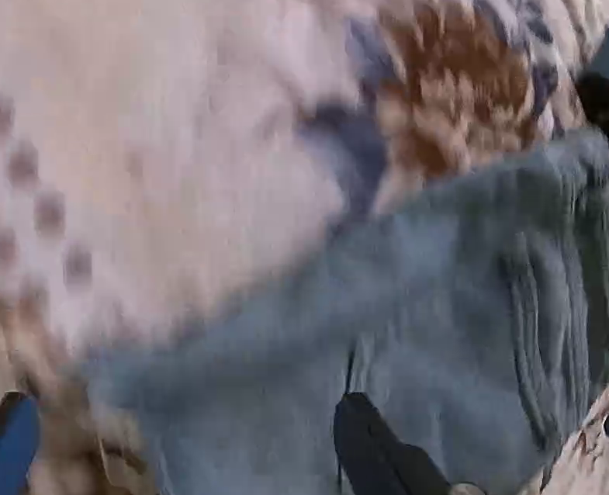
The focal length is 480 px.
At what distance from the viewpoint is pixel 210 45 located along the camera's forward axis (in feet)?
0.575

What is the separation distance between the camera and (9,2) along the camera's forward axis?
0.131 meters

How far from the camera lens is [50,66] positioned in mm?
141

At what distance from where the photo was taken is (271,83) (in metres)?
0.188

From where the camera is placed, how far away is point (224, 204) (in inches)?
6.89

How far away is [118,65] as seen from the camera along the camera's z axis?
0.509 feet

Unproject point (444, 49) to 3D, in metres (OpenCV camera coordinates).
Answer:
(0.086, -0.112, 0.251)

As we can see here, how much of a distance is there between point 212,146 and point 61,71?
6.2 cm

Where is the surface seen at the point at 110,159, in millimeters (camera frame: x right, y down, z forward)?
(-66, -31, 153)

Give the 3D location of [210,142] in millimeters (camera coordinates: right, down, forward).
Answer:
(-34, -39, 173)

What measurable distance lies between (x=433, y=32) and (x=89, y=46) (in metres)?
0.188

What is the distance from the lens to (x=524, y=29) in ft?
1.026

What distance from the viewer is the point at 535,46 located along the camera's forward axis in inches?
12.50

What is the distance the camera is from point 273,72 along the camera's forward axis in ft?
0.619
